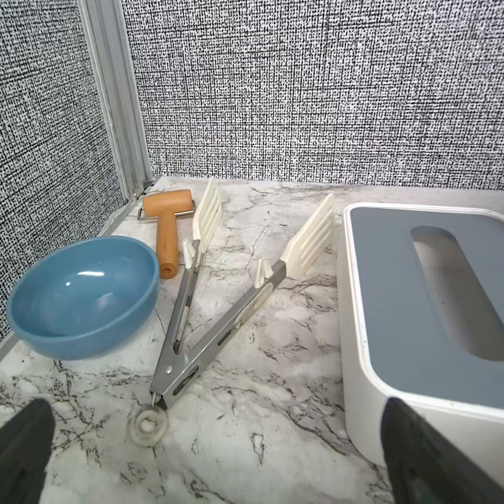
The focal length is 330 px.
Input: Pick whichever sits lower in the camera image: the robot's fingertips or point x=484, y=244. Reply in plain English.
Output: The robot's fingertips are lower in the camera image.
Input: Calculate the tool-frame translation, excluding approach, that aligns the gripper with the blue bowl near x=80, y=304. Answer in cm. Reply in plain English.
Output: The alignment correction needed for the blue bowl near x=80, y=304 in gripper coordinates is 11.3 centimetres left and 10.3 centimetres down.
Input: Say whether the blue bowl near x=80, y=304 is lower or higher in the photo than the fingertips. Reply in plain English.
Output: In the photo, the blue bowl near x=80, y=304 appears higher than the fingertips.
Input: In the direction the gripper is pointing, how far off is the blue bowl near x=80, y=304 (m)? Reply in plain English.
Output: Projected onto the approach axis, the distance from the fingertips to the blue bowl near x=80, y=304 comes to 0.169 metres.
